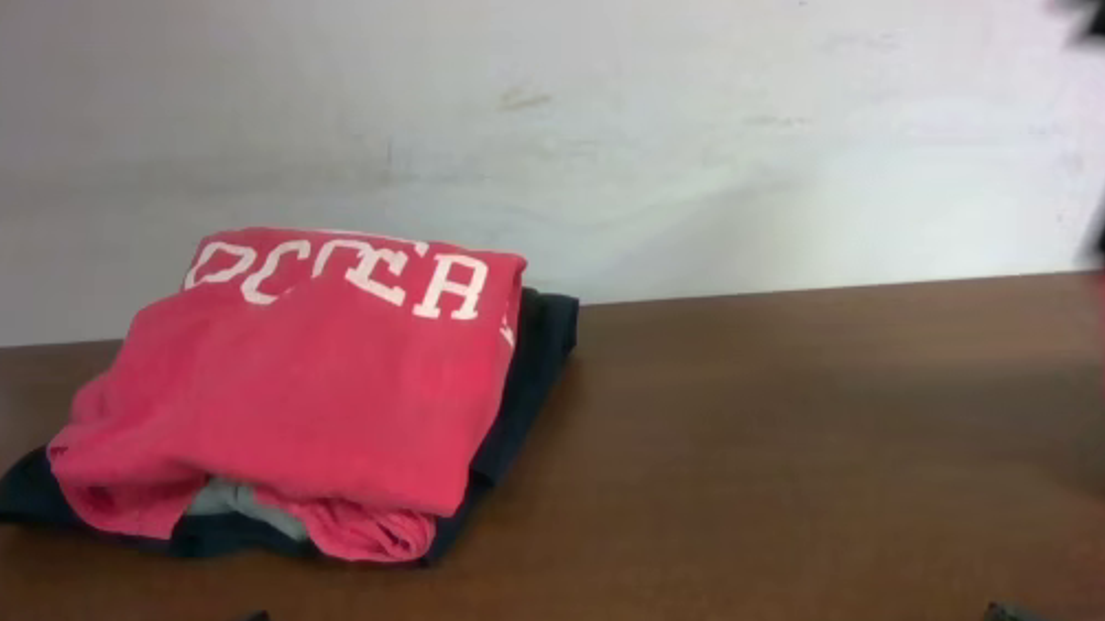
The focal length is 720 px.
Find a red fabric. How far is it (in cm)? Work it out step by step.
Pixel: (302, 382)
Endpoints: (111, 369), (494, 411)
Apparent size = sqrt((494 - 111)**2 + (411 - 369)**2) = 385 px
Real size ~ 19.7 cm
Depth = focal length * real size / apparent size = 720 * 19.7 / 385 = 36.8 cm
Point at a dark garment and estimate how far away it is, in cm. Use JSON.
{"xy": [27, 503], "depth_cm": 38.7}
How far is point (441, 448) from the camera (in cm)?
34.8
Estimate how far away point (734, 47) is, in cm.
53.4
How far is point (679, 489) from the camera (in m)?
0.40
